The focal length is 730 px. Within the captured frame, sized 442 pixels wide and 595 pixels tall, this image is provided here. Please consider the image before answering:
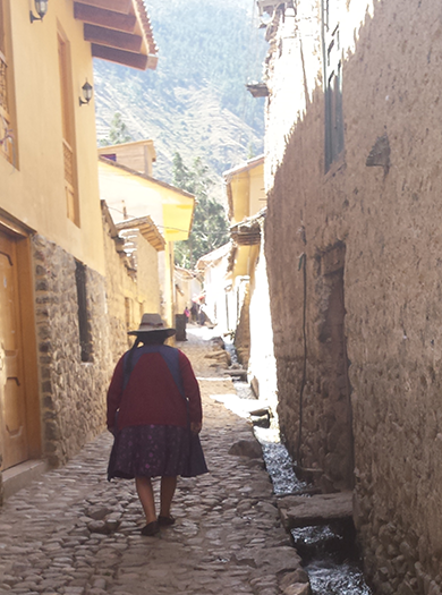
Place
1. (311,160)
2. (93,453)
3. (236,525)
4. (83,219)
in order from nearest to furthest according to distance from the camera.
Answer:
(236,525), (311,160), (93,453), (83,219)

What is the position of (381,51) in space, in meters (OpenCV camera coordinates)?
(0.95, -1.46, 4.49)

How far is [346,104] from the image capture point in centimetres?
547

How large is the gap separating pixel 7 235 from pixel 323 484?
3974 millimetres

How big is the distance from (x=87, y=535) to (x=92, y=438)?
17.4 ft

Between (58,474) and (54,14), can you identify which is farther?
(54,14)

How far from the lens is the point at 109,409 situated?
556 centimetres

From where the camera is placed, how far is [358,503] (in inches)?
204

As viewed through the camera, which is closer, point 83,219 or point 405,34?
point 405,34

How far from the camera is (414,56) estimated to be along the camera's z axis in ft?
12.6

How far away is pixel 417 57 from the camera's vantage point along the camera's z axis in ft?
12.3

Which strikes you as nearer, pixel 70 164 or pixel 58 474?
pixel 58 474

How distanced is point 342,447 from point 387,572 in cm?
247

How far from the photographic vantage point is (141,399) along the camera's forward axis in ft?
17.9

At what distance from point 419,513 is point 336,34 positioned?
4348 mm

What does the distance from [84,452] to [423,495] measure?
6290mm

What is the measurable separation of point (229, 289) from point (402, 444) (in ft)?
97.8

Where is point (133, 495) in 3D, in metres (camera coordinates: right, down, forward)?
(-0.81, 1.83, 6.66)

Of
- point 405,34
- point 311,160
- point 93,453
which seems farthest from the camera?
point 93,453

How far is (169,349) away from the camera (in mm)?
5773

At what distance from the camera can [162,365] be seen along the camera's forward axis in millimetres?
5524

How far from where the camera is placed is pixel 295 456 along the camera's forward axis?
8908 mm

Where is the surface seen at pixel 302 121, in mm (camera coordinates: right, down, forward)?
(875, -1897, 8102)
